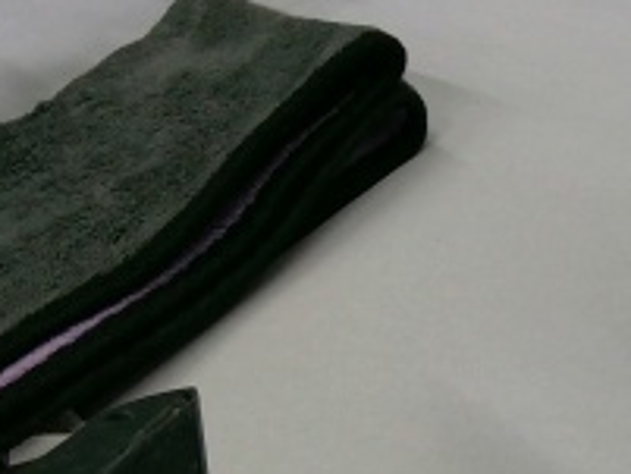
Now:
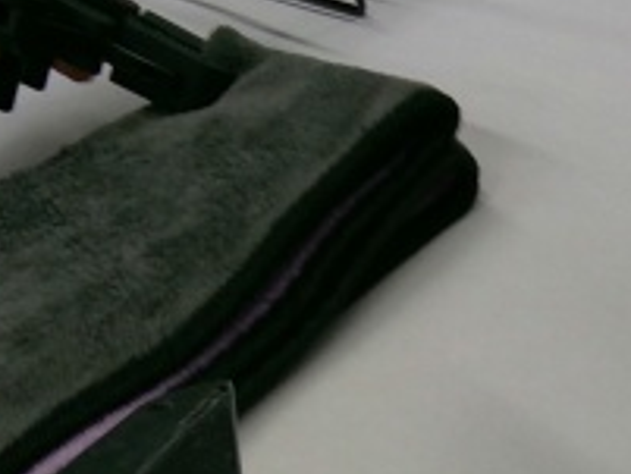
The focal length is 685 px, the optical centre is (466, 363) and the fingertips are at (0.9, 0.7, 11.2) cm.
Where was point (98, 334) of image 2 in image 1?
[66, 257]
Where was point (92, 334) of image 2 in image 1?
[61, 257]
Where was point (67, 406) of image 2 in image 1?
[35, 318]
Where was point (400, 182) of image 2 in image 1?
[352, 120]
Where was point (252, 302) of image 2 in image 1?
[211, 228]
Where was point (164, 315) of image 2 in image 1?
[128, 239]
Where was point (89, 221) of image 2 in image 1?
[64, 166]
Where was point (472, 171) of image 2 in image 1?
[421, 112]
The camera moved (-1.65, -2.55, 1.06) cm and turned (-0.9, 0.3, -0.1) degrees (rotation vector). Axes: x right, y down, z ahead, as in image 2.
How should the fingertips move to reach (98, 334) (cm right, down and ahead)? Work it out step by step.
In image 1: (66, 257)
Lens distortion: small
With the camera's turn undone = (66, 257) rotated by (0.9, -0.3, 0.1) degrees = (60, 245)
Parallax in y = 245 − 334 = -89 px
Pixels from centre = 245 − 363 = -118 px
Depth = (focal length × move down − pixels from centre × move ahead) ÷ parallax = (685 × (-2.55) − (-118) × 1.06) ÷ (-89) = (-1746.75 − (-125.08)) ÷ (-89) = -1621.67 ÷ (-89) = 18.2 cm
Right of the camera = (x − centre x) × depth ÷ focal length = (98 − 466) × 18.2 ÷ 685 = -9.8 cm
Down from the camera = (y − centre y) × depth ÷ focal length = (334 − 363) × 18.2 ÷ 685 = -0.8 cm
From the fingertips = (right, down, depth) − fingertips = (-9.8, -0.8, 18.2) − (0.9, 0.7, 11.2) = (-10.7, -1.5, 7.0) cm
Between the fingers? no
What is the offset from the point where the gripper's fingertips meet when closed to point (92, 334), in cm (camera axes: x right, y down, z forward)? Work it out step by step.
In image 1: (61, 257)
Lens distortion: small
With the camera's turn undone = (61, 257) rotated by (0.9, -0.3, 0.1) degrees = (55, 245)
Parallax in y = 245 − 334 = -89 px
Pixels from centre = 245 − 363 = -118 px
Depth = (focal length × move down − pixels from centre × move ahead) ÷ parallax = (685 × (-2.55) − (-118) × 1.06) ÷ (-89) = (-1746.75 − (-125.08)) ÷ (-89) = -1621.67 ÷ (-89) = 18.2 cm
Right of the camera = (x − centre x) × depth ÷ focal length = (92 − 466) × 18.2 ÷ 685 = -9.9 cm
Down from the camera = (y − centre y) × depth ÷ focal length = (334 − 363) × 18.2 ÷ 685 = -0.8 cm
From the fingertips = (right, down, depth) − fingertips = (-9.9, -0.8, 18.2) − (0.9, 0.7, 11.2) = (-10.8, -1.5, 7.0) cm
Between the fingers? no
